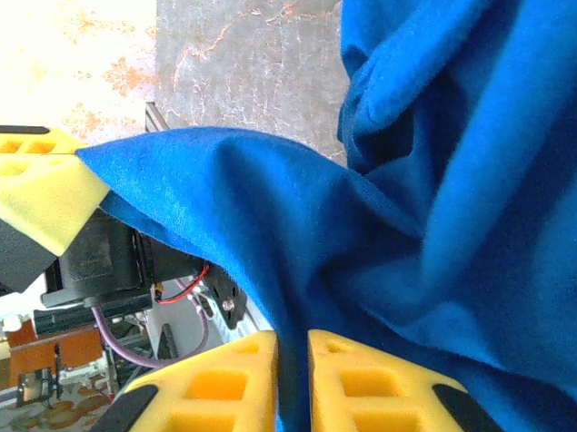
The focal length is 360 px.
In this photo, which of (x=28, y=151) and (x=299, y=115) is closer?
(x=28, y=151)

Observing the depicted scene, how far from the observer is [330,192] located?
101 millimetres

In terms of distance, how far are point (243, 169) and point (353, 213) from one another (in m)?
0.036

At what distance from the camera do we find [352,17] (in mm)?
107

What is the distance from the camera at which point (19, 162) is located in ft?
0.435

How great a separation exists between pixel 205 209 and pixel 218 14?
27.1 cm

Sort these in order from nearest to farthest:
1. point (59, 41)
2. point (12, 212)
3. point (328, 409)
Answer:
1. point (328, 409)
2. point (12, 212)
3. point (59, 41)

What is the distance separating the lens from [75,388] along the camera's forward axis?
291.1 cm

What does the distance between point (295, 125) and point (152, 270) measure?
211 millimetres

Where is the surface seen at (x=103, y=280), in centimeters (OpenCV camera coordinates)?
(-15.9, 5.6, 30.5)

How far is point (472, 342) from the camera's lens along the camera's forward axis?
0.326ft

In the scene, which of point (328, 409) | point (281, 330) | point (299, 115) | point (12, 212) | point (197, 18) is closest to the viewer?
point (328, 409)

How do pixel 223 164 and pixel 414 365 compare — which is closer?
pixel 414 365

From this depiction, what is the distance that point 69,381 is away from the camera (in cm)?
290.6

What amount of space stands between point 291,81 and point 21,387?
362.1 cm

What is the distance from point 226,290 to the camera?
1.169 ft

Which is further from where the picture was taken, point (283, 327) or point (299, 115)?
point (299, 115)

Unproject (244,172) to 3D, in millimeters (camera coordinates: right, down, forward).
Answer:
(-12, -12, 99)

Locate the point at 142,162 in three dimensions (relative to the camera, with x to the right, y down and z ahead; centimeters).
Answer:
(-4.4, -1.6, 10.8)

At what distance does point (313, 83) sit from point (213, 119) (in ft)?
0.543

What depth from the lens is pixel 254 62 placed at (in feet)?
0.849

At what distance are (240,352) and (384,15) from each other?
3.93 inches

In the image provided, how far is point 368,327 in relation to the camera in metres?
0.114
